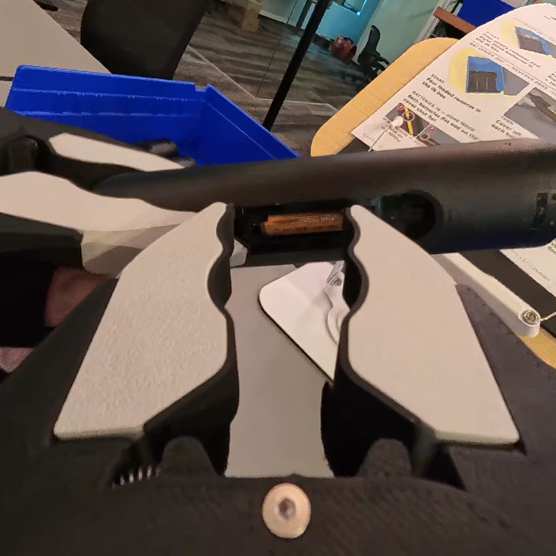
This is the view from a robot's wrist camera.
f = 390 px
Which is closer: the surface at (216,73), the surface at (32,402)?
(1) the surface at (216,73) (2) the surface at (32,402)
2
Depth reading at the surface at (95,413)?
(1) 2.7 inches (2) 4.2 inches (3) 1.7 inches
1
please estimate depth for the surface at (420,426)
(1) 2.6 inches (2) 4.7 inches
1
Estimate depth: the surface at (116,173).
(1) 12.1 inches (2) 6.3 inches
2
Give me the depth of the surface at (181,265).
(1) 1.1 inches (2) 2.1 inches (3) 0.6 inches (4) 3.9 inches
4
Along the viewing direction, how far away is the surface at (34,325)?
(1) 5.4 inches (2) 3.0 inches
1
